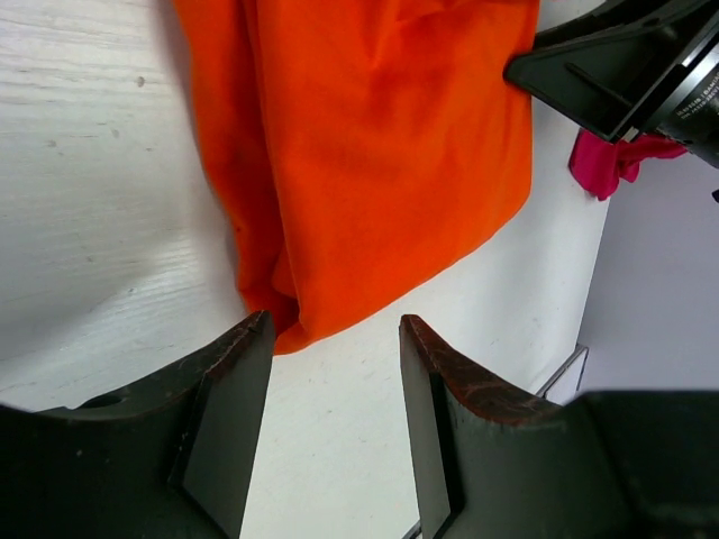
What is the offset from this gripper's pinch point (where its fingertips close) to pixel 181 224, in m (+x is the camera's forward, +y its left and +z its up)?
(0.018, 0.059, 0.036)

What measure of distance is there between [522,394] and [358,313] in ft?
0.39

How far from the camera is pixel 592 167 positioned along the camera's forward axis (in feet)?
1.69

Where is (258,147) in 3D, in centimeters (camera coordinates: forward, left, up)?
(16.9, 3.5, 4.8)

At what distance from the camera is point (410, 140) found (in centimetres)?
20.4

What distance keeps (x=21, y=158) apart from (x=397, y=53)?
15.4 cm

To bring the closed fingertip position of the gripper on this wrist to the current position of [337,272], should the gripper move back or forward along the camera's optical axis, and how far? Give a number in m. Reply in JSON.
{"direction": "forward", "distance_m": 0.033}

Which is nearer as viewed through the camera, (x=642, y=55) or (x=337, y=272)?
(x=337, y=272)

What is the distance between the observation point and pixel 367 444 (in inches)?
12.34

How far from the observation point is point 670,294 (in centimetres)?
68.1

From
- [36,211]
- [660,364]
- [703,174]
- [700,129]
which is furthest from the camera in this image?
[660,364]

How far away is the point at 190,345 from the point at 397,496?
271mm

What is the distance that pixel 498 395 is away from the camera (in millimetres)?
79

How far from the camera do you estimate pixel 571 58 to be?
0.26 metres

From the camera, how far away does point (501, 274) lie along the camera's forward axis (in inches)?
16.28

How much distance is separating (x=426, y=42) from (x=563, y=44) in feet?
0.34

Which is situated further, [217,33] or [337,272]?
[337,272]

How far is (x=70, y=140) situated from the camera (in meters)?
0.13

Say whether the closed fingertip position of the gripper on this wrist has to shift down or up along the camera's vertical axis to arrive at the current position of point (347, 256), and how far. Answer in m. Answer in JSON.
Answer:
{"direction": "up", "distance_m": 0.024}

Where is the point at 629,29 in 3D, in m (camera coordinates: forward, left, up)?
(0.249, -0.159, 0.139)

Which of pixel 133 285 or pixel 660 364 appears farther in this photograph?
pixel 660 364

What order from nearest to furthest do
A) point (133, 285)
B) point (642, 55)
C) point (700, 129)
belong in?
1. point (133, 285)
2. point (642, 55)
3. point (700, 129)

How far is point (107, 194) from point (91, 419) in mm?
115

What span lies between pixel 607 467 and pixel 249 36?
159 mm

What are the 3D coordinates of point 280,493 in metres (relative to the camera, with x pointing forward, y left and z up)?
(0.255, 0.041, -0.128)

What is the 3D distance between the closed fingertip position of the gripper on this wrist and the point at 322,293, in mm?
31

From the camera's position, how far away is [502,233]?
39.1 centimetres
